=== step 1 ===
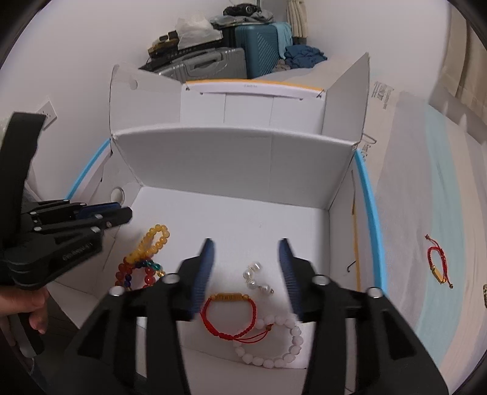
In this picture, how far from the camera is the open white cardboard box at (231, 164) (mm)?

231

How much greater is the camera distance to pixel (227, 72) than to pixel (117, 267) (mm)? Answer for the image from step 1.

447

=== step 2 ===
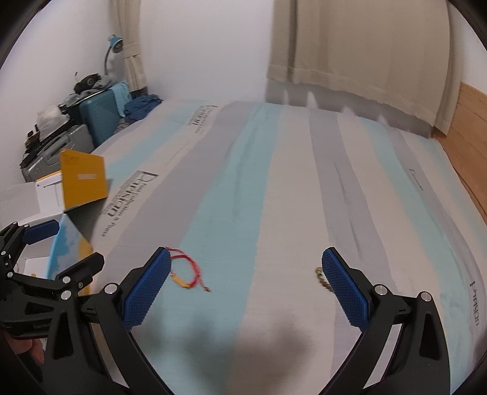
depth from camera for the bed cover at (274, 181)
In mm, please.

499

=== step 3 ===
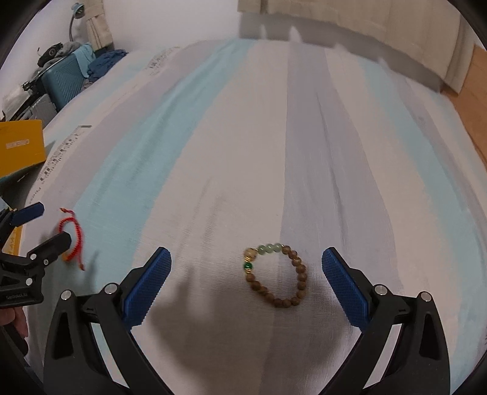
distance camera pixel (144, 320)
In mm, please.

123

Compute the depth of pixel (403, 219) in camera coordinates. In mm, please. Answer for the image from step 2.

390

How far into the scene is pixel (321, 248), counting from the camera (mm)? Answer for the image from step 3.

169

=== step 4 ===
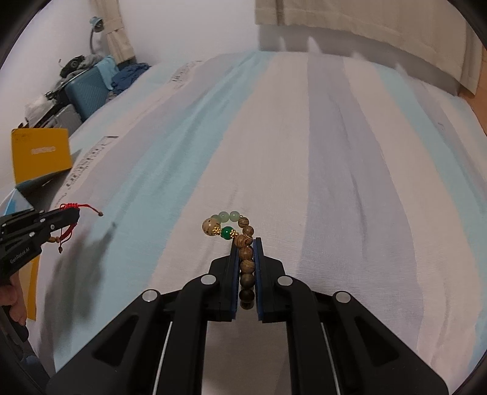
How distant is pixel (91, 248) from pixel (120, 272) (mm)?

73

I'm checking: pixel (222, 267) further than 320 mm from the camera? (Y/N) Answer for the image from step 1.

N

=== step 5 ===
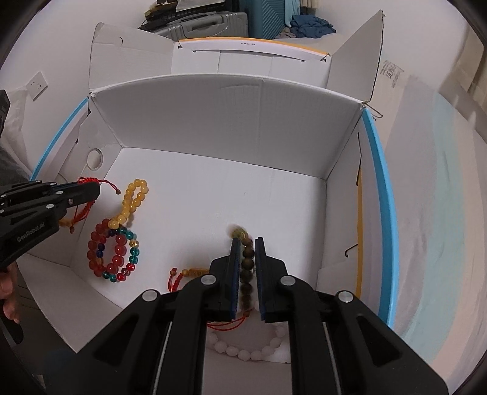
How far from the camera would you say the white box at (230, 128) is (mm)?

192

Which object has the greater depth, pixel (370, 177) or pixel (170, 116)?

pixel (170, 116)

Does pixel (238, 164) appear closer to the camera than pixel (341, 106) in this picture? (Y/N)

N

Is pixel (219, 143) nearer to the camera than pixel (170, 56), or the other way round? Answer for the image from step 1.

pixel (219, 143)

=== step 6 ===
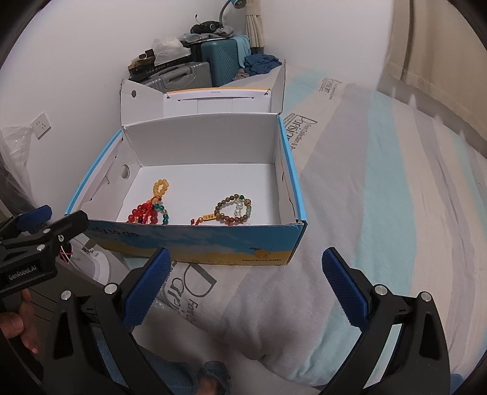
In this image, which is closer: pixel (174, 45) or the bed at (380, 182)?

bed at (380, 182)

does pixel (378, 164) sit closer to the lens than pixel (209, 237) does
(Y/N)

N

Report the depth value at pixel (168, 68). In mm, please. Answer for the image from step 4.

710

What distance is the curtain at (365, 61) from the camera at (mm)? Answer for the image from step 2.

609

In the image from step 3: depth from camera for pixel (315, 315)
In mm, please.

132

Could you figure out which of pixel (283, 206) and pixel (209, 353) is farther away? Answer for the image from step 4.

pixel (283, 206)

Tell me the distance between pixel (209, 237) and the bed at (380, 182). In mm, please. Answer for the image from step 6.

411

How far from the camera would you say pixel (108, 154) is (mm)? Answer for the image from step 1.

217

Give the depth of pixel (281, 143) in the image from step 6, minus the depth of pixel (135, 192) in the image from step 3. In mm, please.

64

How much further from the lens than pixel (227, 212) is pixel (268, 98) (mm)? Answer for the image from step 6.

187

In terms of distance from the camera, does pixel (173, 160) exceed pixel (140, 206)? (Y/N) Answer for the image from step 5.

Y

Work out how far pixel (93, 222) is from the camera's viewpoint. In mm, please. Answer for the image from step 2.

356

